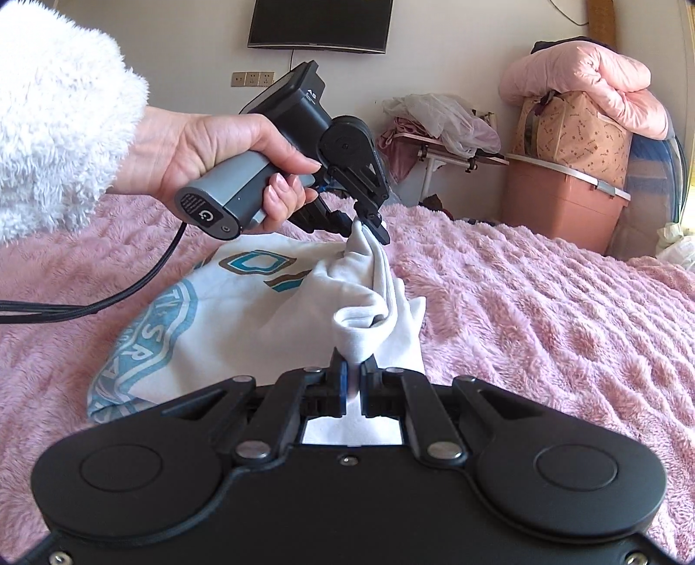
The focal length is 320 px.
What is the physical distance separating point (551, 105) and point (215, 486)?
147.5cm

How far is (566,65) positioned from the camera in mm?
802

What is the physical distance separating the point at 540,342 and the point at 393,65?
1.586m

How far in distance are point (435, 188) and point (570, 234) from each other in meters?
0.721

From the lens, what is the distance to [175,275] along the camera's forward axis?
0.357 metres

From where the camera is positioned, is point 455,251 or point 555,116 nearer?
point 455,251

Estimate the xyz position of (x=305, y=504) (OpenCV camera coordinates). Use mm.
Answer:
(-7, 37, 44)

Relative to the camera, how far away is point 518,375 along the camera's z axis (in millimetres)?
287

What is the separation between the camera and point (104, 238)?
424 millimetres

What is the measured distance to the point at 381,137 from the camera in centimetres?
149.0

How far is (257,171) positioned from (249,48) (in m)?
1.788

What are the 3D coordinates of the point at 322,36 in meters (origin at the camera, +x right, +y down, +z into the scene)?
(-0.139, -1.235, 1.289)

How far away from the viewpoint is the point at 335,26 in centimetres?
125.9

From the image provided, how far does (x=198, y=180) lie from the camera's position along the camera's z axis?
17.4 centimetres

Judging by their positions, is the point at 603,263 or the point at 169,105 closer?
the point at 603,263

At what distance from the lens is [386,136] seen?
1450 mm

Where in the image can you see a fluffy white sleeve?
(57,113)

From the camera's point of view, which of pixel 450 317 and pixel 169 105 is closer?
pixel 450 317
